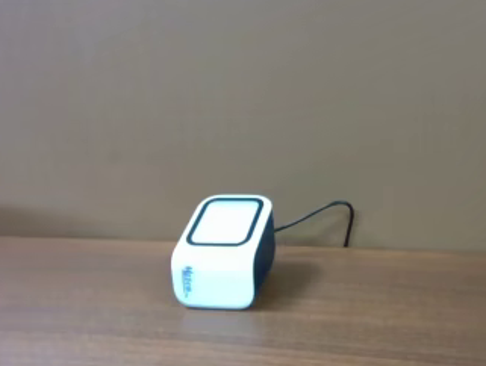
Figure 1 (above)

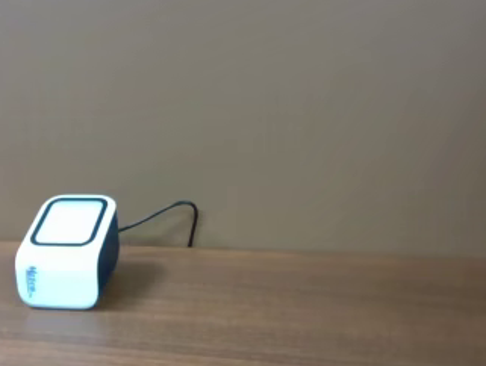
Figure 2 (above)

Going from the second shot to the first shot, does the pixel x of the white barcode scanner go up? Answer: yes
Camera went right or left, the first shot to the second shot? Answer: right
